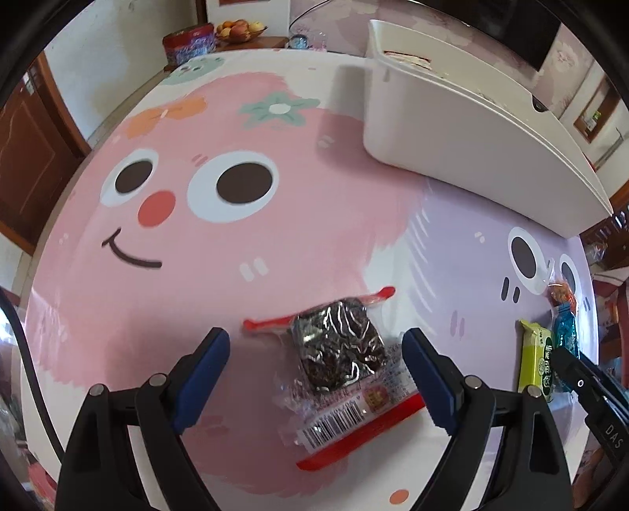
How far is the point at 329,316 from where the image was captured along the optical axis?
0.115 m

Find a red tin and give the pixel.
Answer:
(188, 41)

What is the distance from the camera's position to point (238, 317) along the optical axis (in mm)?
125

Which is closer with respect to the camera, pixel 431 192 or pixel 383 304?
pixel 383 304

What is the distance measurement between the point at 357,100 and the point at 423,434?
305mm

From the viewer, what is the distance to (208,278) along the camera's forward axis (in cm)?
13.2

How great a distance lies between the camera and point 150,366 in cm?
10.9

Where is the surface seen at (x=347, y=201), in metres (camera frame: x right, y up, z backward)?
(0.023, 0.045, -0.159)

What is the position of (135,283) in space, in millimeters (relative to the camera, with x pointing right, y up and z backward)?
(-116, -11, -127)

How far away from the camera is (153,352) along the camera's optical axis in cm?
11.2

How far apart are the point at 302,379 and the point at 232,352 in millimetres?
39

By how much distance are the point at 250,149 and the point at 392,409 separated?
0.676 feet

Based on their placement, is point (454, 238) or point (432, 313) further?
point (454, 238)

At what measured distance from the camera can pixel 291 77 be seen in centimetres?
23.3

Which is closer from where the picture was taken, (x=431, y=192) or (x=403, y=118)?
(x=403, y=118)

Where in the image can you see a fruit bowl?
(240, 29)

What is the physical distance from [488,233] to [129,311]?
271 mm

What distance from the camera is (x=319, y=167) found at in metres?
0.170

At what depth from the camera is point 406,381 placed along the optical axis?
0.116 meters
